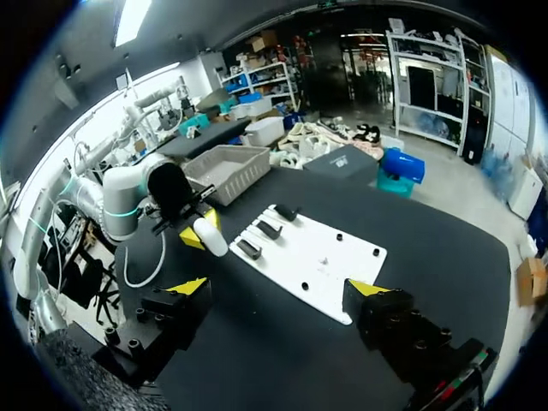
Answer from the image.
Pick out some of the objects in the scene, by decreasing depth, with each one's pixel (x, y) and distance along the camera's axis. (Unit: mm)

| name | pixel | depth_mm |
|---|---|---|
| white plastic bin | [262, 105] | 2397 |
| blue plastic bin | [252, 98] | 2381 |
| teal plastic bin | [201, 121] | 1806 |
| white plastic bin | [264, 132] | 1694 |
| blue plastic bin | [395, 162] | 1051 |
| teal plastic bin | [403, 187] | 1021 |
| gray plastic crate | [232, 169] | 706 |
| white plastic board | [312, 260] | 323 |

